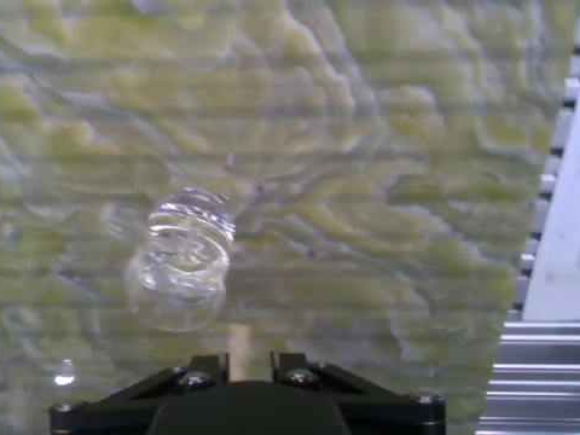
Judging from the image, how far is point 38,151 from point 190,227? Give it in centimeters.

14.3 cm

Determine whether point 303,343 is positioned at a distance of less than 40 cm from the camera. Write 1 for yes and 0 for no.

0

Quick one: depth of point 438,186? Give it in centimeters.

46.5 cm

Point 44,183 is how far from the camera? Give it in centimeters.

46.5 cm

